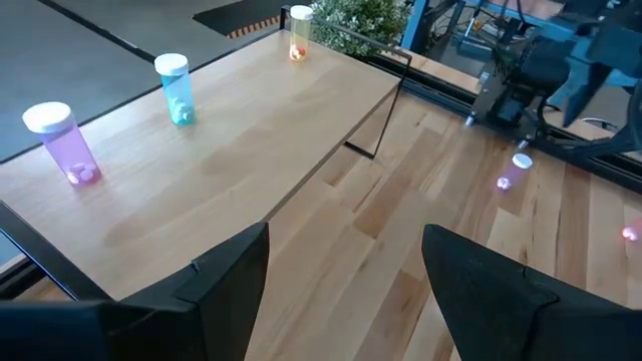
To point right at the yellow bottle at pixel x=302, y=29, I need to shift 3.7 cm left and 9.8 cm up.
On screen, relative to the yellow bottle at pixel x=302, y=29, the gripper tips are lower.
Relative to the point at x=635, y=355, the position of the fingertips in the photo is higher.
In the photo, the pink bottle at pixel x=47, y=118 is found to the left of the gripper.
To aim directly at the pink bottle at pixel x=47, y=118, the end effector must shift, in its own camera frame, up.
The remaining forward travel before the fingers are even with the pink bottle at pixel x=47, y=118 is 11.7 cm.
